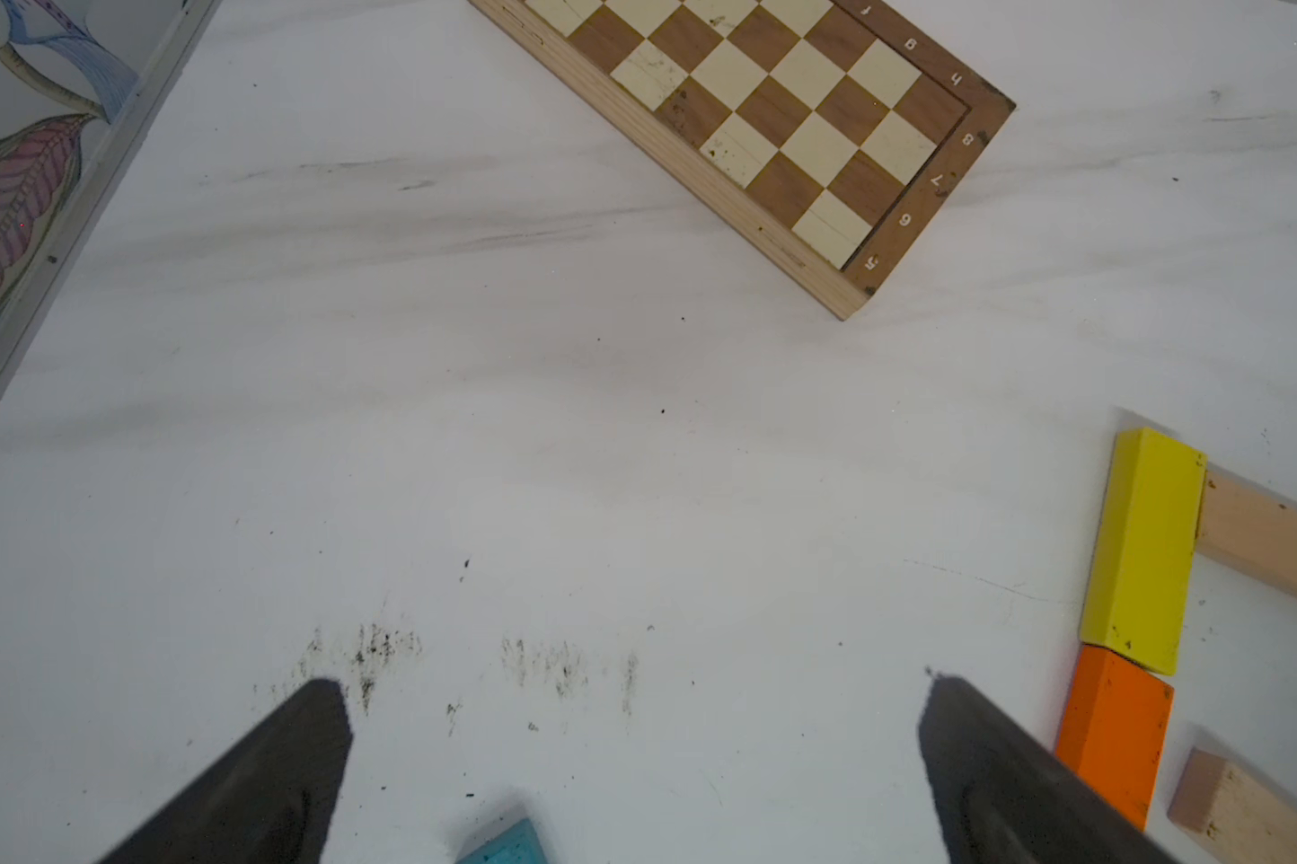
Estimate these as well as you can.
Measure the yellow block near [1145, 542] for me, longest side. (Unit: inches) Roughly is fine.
3in
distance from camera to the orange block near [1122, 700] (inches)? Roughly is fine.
9in
